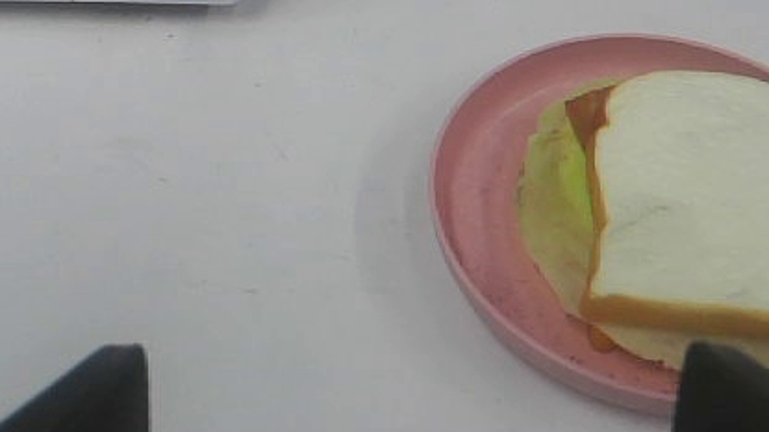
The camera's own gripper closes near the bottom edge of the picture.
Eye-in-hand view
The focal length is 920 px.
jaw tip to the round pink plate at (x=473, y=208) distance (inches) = 13
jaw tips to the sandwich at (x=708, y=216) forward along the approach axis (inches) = 10
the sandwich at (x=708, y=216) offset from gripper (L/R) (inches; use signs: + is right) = 5
